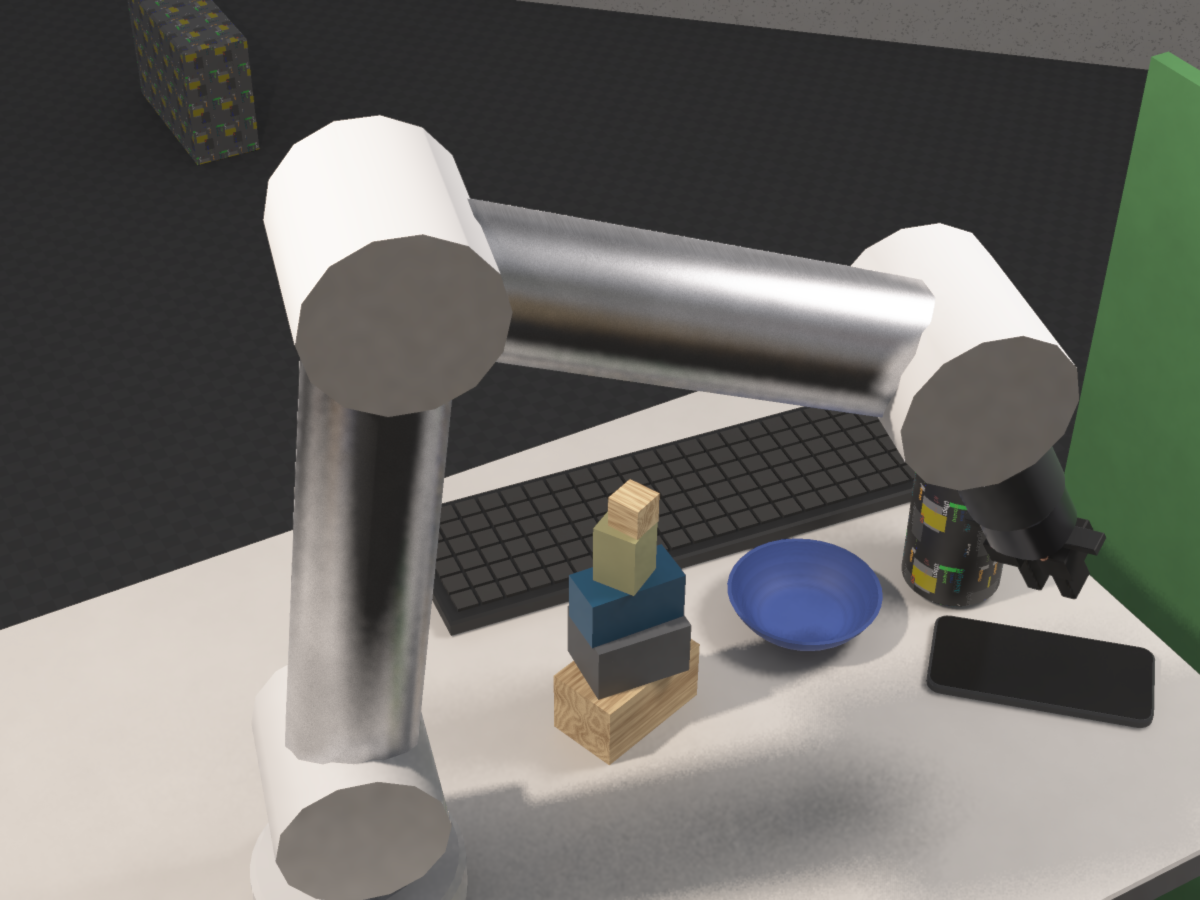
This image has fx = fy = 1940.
Any idea how far pixel 315,837 is from the keyboard near 700,507? A rough figure will do.
Answer: 0.5 meters
What depth would a depth sensor at the camera report for the keyboard near 700,507? A rough figure will do.
Answer: The camera is 1.5 meters from the keyboard near 700,507.
what is distance of the cube near 633,509 to the camera
A rough figure will do.
Answer: The depth is 1.2 meters.
Measure how much further back pixel 789,606 is relative to pixel 315,837. A rough figure will do.
Answer: By about 0.3 meters.
How far off is the phone near 1042,671 from whoever took this picture? A rough figure will do.
Answer: Approximately 1.4 meters.
